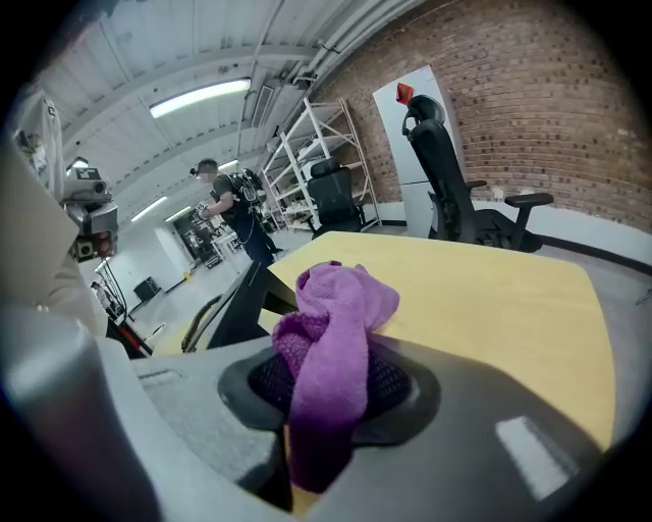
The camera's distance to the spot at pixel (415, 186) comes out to 1.11 m.
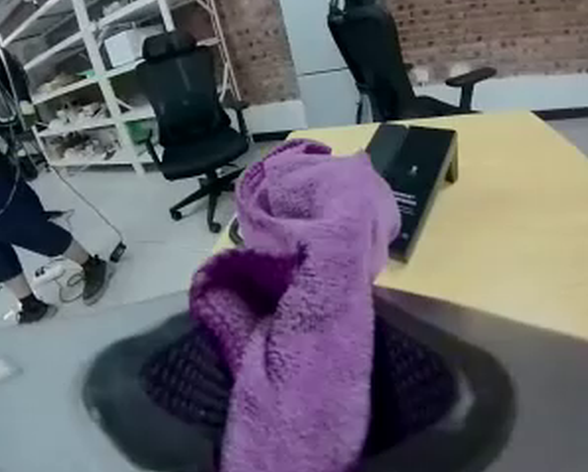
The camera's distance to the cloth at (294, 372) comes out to 0.08 m.
